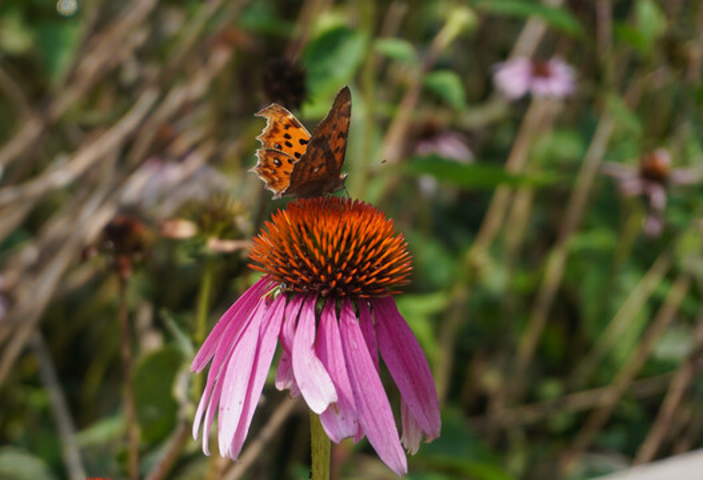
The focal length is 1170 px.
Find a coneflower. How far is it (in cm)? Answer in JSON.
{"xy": [322, 331], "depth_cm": 25.1}
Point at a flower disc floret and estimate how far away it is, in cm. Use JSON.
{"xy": [332, 250], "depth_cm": 26.6}
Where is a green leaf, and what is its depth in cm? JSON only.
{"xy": [471, 174], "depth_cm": 36.2}
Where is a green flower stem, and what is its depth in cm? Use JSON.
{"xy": [203, 314], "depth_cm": 32.9}
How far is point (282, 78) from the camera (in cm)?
33.8
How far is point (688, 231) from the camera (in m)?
0.517
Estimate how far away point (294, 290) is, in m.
0.264
